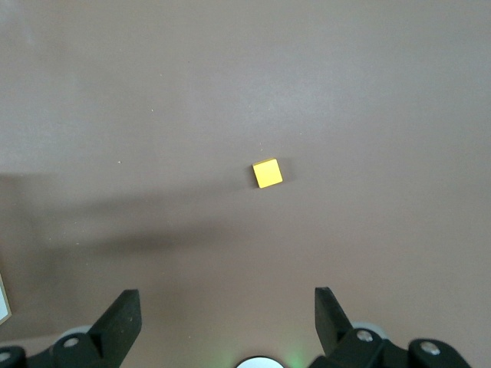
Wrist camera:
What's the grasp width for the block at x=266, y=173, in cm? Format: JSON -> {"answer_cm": 5.1}
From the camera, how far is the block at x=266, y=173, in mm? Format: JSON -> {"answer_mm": 619}
